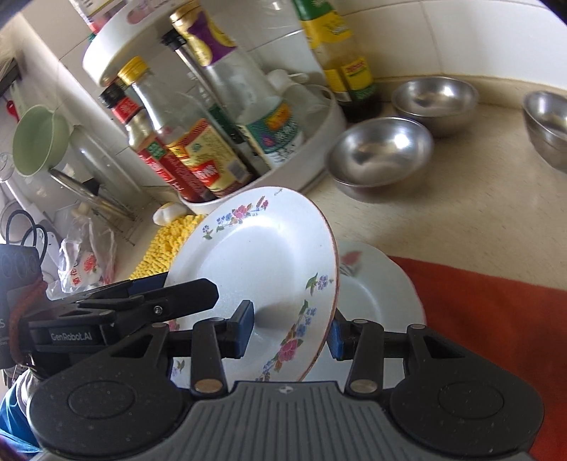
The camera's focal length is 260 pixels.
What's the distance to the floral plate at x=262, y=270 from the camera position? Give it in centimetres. 16.4
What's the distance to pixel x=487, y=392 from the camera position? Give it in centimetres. 4.4
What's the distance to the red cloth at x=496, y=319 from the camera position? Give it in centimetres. 14.3
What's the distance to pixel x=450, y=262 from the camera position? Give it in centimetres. 19.6
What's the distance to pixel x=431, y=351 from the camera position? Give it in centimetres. 7.4
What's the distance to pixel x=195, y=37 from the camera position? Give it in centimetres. 18.5
